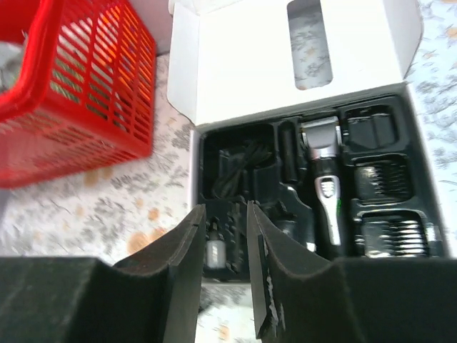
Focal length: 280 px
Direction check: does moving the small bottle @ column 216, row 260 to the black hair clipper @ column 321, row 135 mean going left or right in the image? Right.
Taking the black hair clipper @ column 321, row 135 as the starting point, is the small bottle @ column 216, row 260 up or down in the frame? Down.
